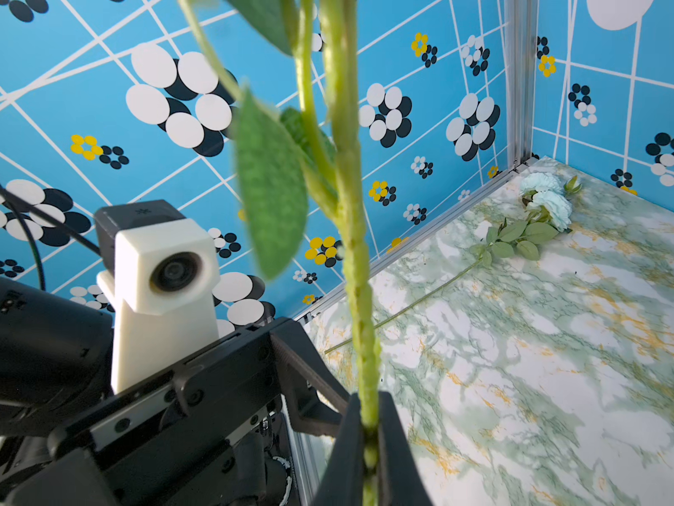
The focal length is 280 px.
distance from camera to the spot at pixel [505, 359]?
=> 42.2 centimeters.
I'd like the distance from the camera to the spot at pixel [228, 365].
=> 16.2 centimeters.
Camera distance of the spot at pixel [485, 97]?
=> 57.2 centimeters.
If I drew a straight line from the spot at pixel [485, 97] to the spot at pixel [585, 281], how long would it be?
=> 39.2 centimeters.
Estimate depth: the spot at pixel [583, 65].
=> 44.5 centimeters.
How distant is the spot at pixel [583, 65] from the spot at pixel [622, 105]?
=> 9.2 centimeters.
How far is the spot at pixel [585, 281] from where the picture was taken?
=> 43.2 centimeters.
